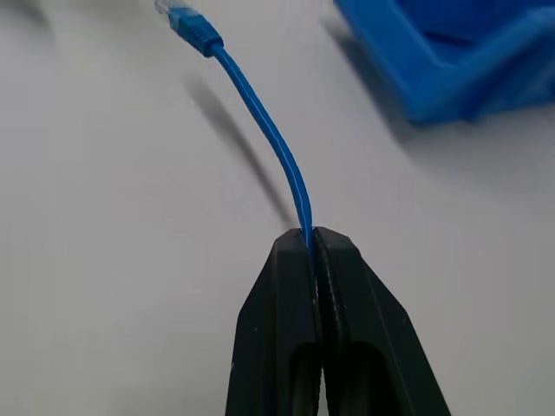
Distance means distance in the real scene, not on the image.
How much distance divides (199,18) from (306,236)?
11.0 centimetres

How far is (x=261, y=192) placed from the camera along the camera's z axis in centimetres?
16.7

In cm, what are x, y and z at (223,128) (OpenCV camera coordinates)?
(-2.5, -4.2, 18.2)

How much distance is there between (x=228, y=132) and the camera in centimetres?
18.2

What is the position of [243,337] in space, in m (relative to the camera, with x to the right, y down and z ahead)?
(-0.005, 0.024, 0.062)

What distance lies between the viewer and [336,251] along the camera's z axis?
77 millimetres

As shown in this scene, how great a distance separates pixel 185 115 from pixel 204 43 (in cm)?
5.3

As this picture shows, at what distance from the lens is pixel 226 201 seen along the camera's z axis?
0.161m

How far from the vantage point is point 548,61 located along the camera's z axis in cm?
17.8

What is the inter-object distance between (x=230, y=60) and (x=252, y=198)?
6.2cm

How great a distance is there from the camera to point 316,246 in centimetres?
8.5

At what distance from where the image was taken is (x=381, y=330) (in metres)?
0.061

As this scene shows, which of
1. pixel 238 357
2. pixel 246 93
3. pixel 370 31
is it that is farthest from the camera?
pixel 370 31

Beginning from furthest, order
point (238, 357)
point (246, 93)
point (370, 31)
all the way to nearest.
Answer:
point (370, 31) → point (246, 93) → point (238, 357)

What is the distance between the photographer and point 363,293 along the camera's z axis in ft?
0.221

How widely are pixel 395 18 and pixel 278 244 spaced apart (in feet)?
0.573

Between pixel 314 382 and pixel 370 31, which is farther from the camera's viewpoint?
pixel 370 31

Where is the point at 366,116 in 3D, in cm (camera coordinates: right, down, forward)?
(6.0, -5.7, 21.4)

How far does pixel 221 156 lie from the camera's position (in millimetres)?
174

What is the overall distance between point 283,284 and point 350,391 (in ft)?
0.076

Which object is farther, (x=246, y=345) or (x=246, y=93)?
(x=246, y=93)
